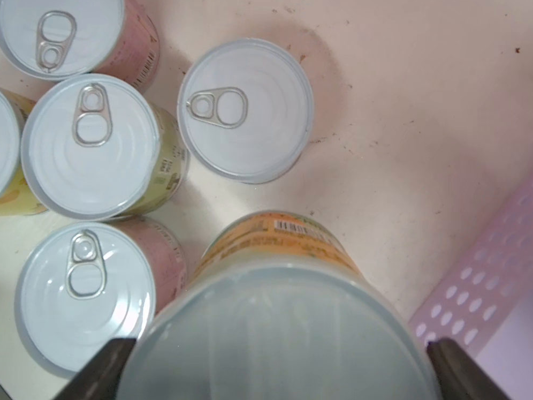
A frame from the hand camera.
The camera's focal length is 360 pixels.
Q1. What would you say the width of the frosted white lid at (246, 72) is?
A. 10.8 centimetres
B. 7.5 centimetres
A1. B. 7.5 centimetres

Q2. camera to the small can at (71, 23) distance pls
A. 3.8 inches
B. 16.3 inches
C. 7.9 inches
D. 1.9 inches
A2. C. 7.9 inches

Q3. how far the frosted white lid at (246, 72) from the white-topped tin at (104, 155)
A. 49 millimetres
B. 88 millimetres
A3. B. 88 millimetres

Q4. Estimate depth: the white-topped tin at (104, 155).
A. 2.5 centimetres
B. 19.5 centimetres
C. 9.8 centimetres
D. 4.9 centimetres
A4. B. 19.5 centimetres

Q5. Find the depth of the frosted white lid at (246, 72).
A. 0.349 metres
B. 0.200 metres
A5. B. 0.200 metres

